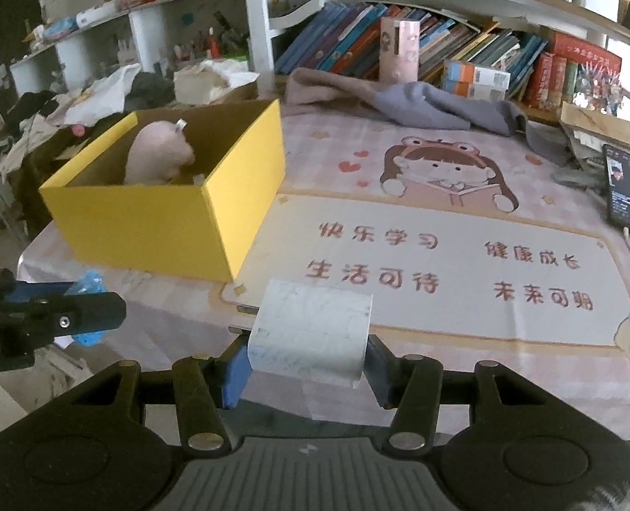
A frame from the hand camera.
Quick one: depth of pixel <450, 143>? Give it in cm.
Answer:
55.8 centimetres
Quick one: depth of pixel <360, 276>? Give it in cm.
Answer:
34.1 centimetres
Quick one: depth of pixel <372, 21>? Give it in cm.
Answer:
63.0 centimetres
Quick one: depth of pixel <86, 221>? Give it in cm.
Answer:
31.3 centimetres
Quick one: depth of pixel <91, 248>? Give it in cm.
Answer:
34.5 centimetres
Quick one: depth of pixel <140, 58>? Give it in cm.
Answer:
78.2 centimetres
